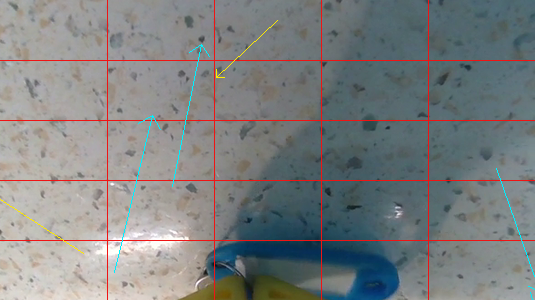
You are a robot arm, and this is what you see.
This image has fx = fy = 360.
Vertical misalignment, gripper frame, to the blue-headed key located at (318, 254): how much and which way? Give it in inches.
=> From the hand camera's perspective, the blue-headed key located at (318, 254) is offset from the gripper centerline by 0.4 inches up.
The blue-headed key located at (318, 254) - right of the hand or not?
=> yep
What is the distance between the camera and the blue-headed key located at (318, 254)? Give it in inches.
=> The blue-headed key located at (318, 254) is at a depth of 3.6 inches.
